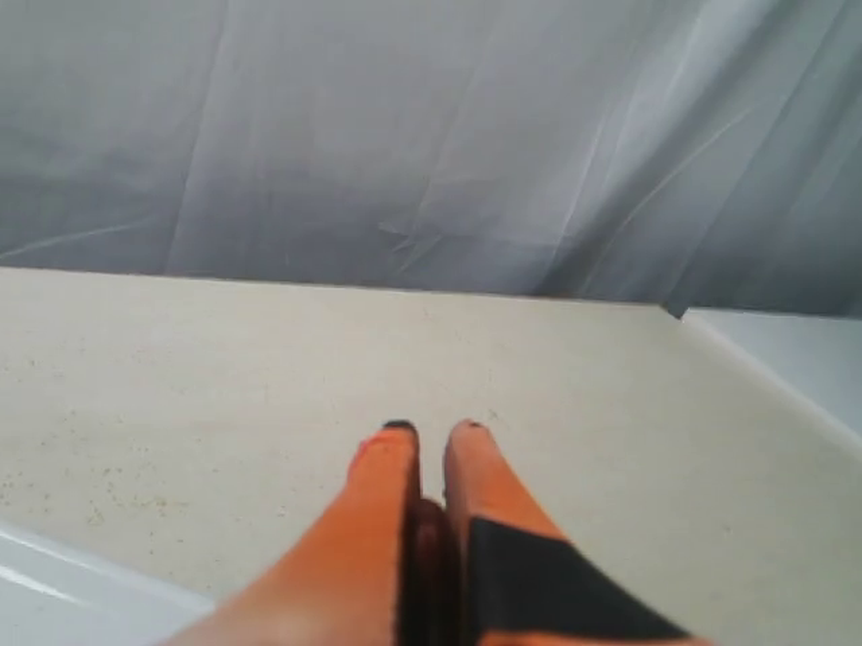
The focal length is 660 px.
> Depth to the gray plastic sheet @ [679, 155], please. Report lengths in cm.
The depth at the gray plastic sheet @ [679, 155] is 82.7 centimeters.
